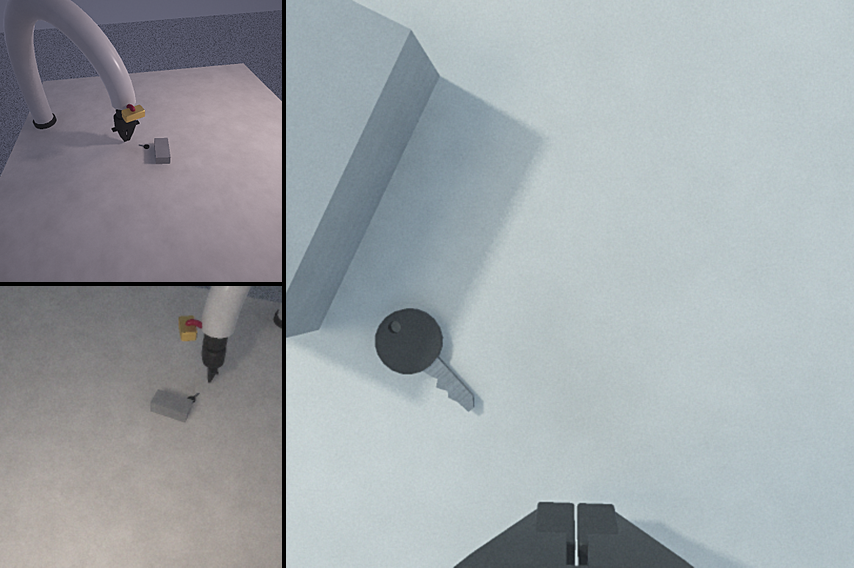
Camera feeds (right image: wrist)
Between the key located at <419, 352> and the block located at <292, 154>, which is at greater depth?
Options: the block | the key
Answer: the key
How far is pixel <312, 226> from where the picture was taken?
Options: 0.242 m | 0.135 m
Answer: 0.135 m
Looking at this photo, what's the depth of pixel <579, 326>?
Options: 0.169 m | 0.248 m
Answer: 0.169 m
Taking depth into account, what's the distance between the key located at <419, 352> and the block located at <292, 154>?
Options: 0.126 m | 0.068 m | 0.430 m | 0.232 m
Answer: 0.068 m
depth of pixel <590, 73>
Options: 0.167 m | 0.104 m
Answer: 0.167 m
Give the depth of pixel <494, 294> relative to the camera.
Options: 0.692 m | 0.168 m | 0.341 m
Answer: 0.168 m
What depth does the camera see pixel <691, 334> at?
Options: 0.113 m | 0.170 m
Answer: 0.170 m
